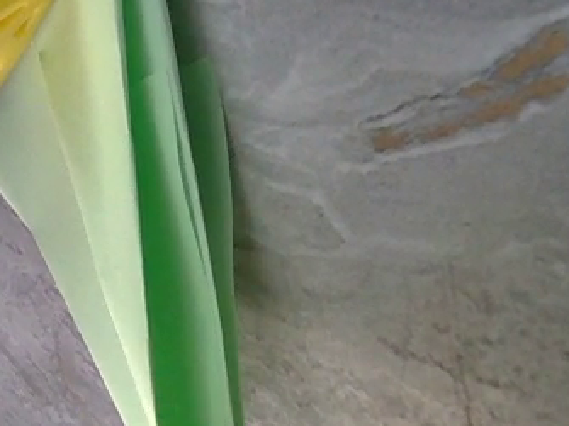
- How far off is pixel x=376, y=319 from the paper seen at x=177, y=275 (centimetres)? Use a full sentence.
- Taking depth into account, the paper seen at x=177, y=275 and pixel x=376, y=319 are 2.9 cm apart.
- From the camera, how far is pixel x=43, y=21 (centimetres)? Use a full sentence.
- The distance between the lens and pixel x=43, y=21 is 10.8 cm.
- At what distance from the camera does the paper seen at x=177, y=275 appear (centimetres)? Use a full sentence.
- The camera is separated from the paper seen at x=177, y=275 by 9.3 cm.
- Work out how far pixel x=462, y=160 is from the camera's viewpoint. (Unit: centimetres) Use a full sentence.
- In camera coordinates, pixel x=462, y=160 has a depth of 6.9 cm.
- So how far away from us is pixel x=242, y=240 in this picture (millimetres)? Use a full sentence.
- The distance from the camera to pixel x=242, y=240 is 96 mm.
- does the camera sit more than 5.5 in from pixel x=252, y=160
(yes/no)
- No
